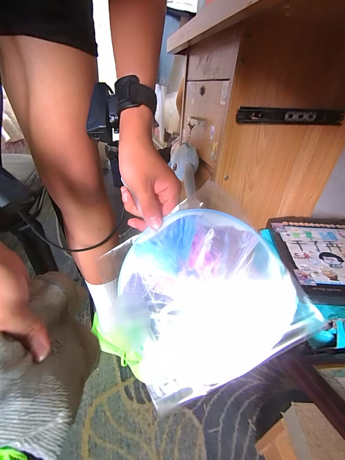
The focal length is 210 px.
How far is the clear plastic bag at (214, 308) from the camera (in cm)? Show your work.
Edges: (115, 345), (271, 248)
Actual span ≈ 19.8 cm
Span in the image = sqrt((271 - 115)^2 + (345 - 248)^2) = 184 px
Depth = focal length * actual span / span in the image = 210 * 19.8 / 184 = 22.6 cm
